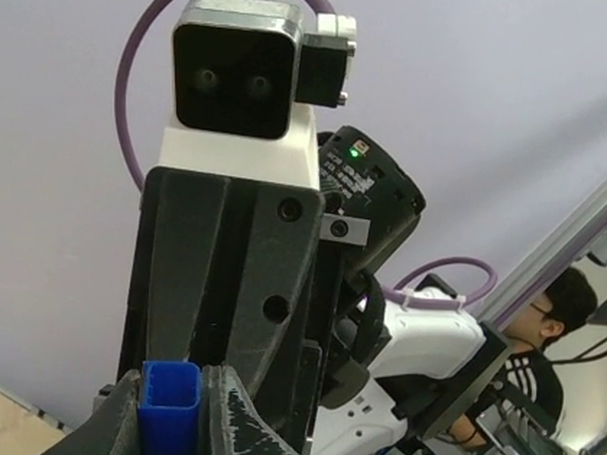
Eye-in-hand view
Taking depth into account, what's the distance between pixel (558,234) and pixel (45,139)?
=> 62.9 cm
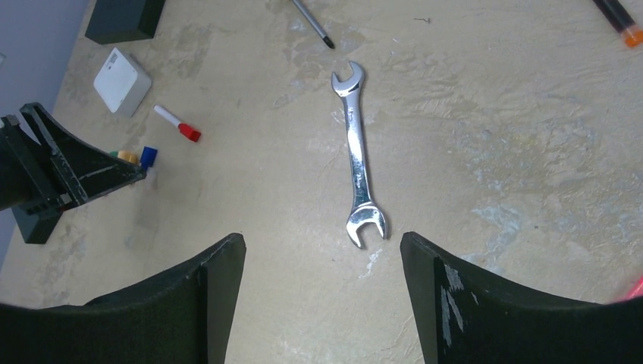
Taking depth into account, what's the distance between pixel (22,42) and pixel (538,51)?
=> 78.9 cm
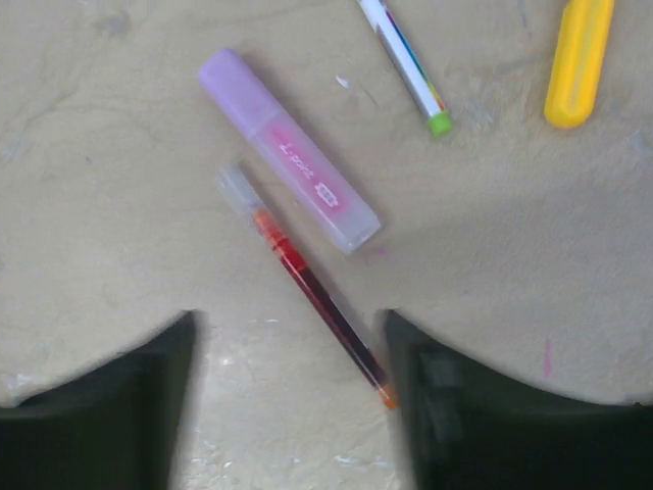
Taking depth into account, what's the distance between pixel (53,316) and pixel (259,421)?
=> 12.9 cm
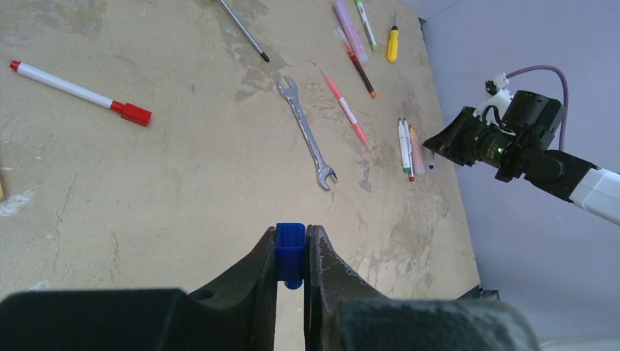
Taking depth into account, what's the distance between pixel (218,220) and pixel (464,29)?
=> 79.3 cm
